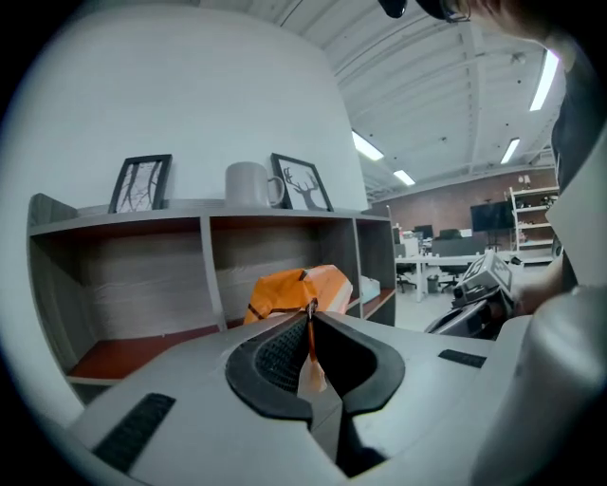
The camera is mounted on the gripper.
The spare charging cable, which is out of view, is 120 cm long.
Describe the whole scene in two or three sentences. A gripper is in front of a grey shelf unit with reddish-brown shelf boards, with a crinkled orange item at its fingertips. A mug and two framed pictures stand on top of the unit. Behind it, to the right, is an office-like room with desks, monitors and ceiling lights, and a person is partly visible at the right edge.
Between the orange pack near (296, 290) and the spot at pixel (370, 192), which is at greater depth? the spot at pixel (370, 192)
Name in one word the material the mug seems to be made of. Ceramic
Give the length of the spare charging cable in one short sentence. The spare charging cable is 120 cm long.
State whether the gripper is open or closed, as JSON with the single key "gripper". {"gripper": "closed"}
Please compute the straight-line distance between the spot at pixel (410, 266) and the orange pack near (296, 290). 331 cm
